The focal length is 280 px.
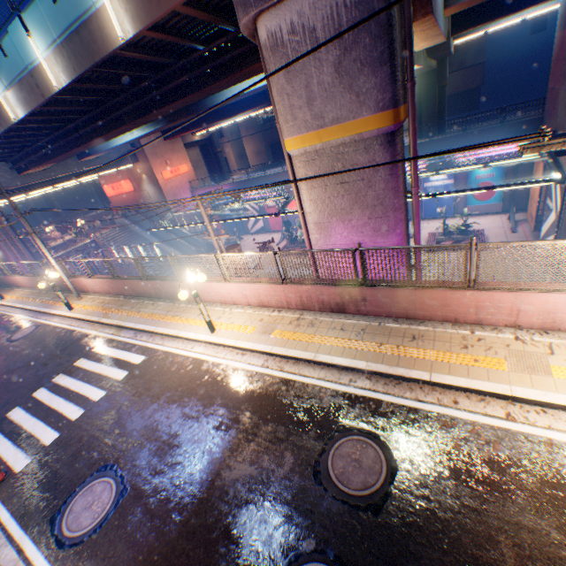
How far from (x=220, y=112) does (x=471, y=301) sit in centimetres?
3284

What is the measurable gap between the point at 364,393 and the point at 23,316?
68.0ft

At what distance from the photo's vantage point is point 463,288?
664cm

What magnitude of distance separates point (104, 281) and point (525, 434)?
57.1ft

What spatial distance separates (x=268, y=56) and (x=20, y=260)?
29616 mm

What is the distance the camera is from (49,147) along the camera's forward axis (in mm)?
20656

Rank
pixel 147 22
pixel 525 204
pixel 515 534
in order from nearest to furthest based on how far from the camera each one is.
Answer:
pixel 515 534 < pixel 147 22 < pixel 525 204

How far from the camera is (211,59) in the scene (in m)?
12.1

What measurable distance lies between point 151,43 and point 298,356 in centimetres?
1310

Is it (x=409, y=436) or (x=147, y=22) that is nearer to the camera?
(x=409, y=436)

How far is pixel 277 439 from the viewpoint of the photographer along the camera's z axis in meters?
6.06

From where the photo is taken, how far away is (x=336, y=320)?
340 inches

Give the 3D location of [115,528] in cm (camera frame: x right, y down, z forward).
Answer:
(-319, 467, 539)

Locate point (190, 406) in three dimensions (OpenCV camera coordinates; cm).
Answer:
(-245, 328, 752)

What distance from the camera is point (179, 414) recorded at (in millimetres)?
7379

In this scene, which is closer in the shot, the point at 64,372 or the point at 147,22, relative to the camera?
the point at 147,22

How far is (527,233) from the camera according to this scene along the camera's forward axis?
21.1 metres

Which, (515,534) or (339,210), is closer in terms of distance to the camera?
(515,534)

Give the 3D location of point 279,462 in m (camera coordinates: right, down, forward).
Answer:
(-0.08, 3.57, 5.65)

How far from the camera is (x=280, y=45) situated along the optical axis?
710cm

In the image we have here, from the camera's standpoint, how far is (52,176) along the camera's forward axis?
26.8m

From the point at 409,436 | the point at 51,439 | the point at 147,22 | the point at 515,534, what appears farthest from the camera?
the point at 147,22

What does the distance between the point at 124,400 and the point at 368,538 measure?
23.9 feet
